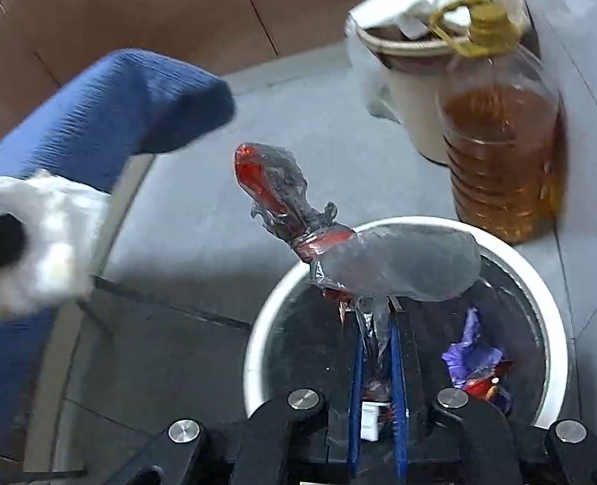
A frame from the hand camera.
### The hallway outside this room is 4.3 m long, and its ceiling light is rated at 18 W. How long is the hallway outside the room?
4.3 m

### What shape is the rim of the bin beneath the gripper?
Round

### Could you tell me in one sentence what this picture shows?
A black and blue gripper holds a crinkled clear-and-red plastic wrapper above a bin with a white rim, with a large bottle of amber liquid and another bin standing nearby on a grey tiled floor.

### How far away from the viewer does the spot at x=242, y=124 sit in metres? A rough figure will do. Reply in plain English.
Close to 1.03 m.

### Of the full beige bucket at x=410, y=77 and the grey floor at x=305, y=127, which has the smaller depth? Reply in plain English.
That's the full beige bucket.

